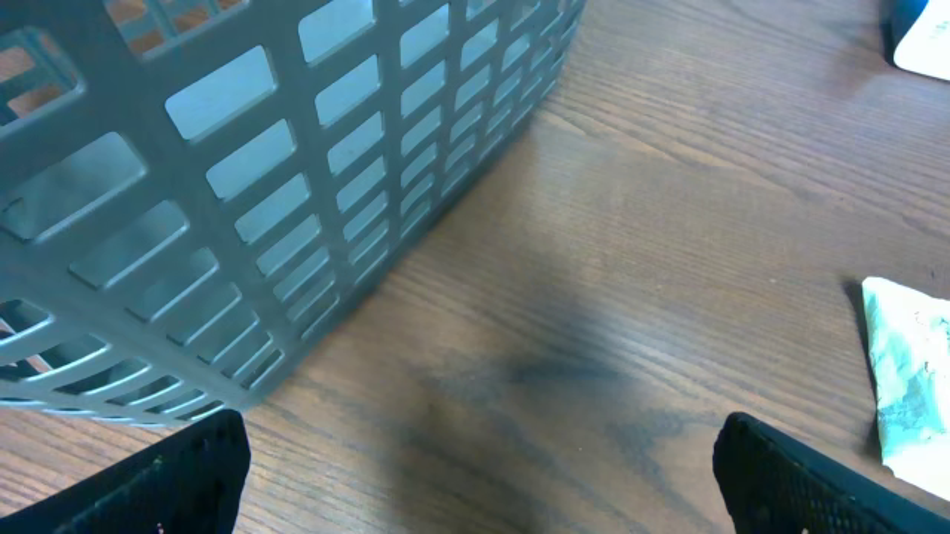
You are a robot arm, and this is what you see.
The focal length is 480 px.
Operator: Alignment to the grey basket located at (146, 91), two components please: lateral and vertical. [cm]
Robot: 6.4 cm left and 6.2 cm up
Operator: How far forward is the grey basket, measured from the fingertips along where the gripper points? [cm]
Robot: 2.7 cm
